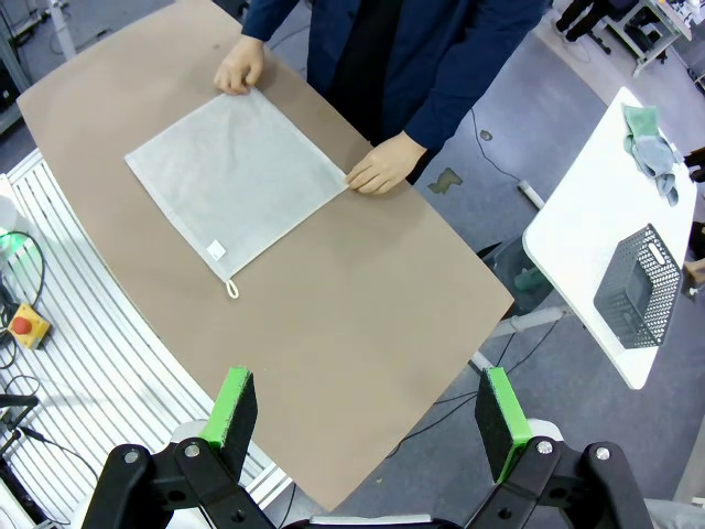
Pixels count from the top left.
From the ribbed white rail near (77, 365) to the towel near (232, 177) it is 0.534 metres.
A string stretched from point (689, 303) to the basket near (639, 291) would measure 2.282 metres.
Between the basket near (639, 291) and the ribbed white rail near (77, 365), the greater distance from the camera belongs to the basket.
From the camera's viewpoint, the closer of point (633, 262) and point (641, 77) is point (633, 262).
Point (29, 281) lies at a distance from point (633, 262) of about 1.502 metres.
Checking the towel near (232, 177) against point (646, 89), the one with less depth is the towel near (232, 177).
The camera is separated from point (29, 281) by 0.714 metres.
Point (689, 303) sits 2.384 metres from the camera.
